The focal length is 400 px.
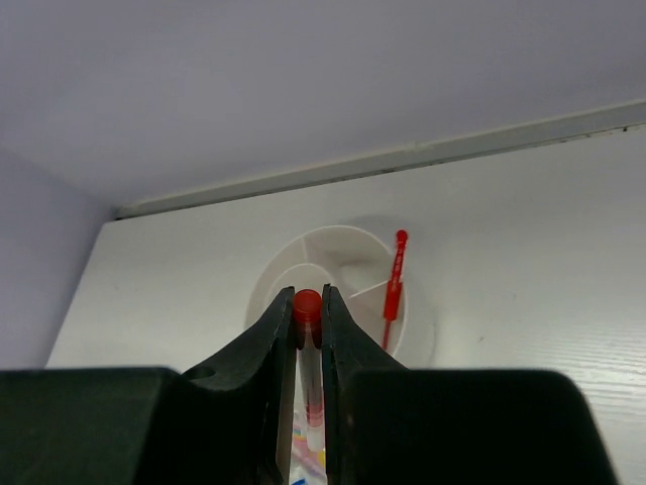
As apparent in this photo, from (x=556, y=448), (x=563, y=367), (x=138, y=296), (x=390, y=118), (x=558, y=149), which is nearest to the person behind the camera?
(x=556, y=448)

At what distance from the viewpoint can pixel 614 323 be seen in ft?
0.930

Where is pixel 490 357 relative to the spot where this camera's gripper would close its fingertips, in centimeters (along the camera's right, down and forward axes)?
(13.7, 7.0, 16.7)

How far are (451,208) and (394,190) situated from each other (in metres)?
0.071

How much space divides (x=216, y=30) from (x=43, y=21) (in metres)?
0.176

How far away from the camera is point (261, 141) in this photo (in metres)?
0.501

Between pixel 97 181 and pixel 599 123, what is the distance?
0.726 metres

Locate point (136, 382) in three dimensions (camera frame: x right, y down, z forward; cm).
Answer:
(-1.6, 1.2, 3.4)

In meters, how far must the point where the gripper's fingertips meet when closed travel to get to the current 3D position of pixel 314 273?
0.154

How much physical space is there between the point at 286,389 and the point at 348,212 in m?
0.358

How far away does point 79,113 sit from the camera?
511 mm

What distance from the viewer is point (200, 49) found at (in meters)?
0.381

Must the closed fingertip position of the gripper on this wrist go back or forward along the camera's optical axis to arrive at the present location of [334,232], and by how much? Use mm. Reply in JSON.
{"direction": "forward", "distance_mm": 186}

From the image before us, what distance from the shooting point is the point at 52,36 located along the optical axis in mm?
397

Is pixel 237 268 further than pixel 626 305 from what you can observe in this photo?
Yes

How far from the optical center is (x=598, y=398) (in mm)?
271

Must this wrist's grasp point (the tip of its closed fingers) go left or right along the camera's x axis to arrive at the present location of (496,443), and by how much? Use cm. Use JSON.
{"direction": "right", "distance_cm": 1.8}

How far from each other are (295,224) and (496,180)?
0.231 metres

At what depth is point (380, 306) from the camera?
0.932 feet

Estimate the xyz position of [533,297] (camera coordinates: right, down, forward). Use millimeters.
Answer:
(167, 42, 318)

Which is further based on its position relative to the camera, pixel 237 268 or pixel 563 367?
pixel 237 268

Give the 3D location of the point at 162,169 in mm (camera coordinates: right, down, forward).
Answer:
(-250, -117, 609)

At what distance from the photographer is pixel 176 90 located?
0.441 metres

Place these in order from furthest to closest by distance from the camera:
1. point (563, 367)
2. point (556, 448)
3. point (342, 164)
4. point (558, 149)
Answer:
point (342, 164), point (558, 149), point (563, 367), point (556, 448)

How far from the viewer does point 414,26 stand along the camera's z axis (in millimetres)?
322

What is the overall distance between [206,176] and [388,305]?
0.429 metres
